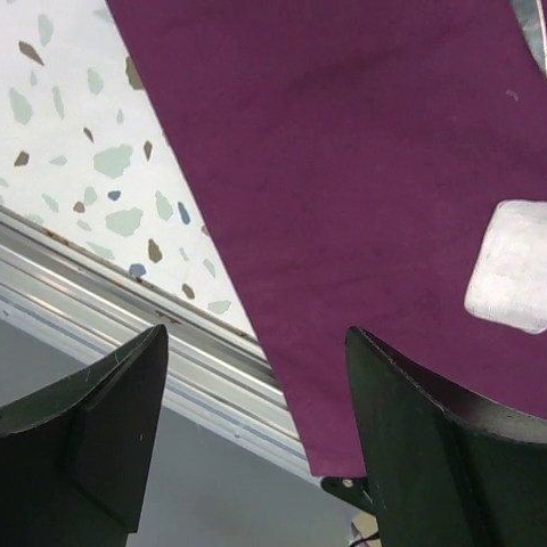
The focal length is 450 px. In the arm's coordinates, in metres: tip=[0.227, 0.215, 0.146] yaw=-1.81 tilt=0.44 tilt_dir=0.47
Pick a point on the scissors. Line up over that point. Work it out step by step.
Scissors: pixel (538, 33)
Where the gripper would land: (327, 196)
Error right in the image ≈ 0.085 m
Error up in the image ≈ 0.085 m
Image right, in the arm's axes = (cos(yaw), sin(yaw)) = (cos(-1.81), sin(-1.81)) = (-0.237, -0.972)
Image up, in the arm's axes = (-sin(yaw), cos(yaw)) = (0.972, -0.237)
Move = error right × image right + error up × image up = 0.085 × (-0.237, -0.972) + 0.085 × (0.972, -0.237) = (0.062, -0.103) m
Goal = tip + move = (0.227, 0.215) + (0.062, -0.103) = (0.289, 0.112) m
Distance to move = √(0.062² + (-0.103)²) = 0.120 m
Already lined up (within 0.02 m)? 0.120 ≥ 0.02, so no
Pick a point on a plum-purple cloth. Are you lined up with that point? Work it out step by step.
Plum-purple cloth: pixel (350, 137)
Where the gripper would land: (327, 196)
Error right in the image ≈ 0.010 m
Error up in the image ≈ 0.034 m
Image right, in the arm's axes = (cos(yaw), sin(yaw)) = (cos(-1.81), sin(-1.81)) = (-0.237, -0.972)
Image up, in the arm's axes = (-sin(yaw), cos(yaw)) = (0.972, -0.237)
Move = error right × image right + error up × image up = 0.010 × (-0.237, -0.972) + 0.034 × (0.972, -0.237) = (0.031, -0.018) m
Goal = tip + move = (0.227, 0.215) + (0.031, -0.018) = (0.258, 0.197) m
Distance to move = √(0.031² + (-0.018)²) = 0.036 m
Lined up (within 0.02 m)? 0.036 ≥ 0.02, so no
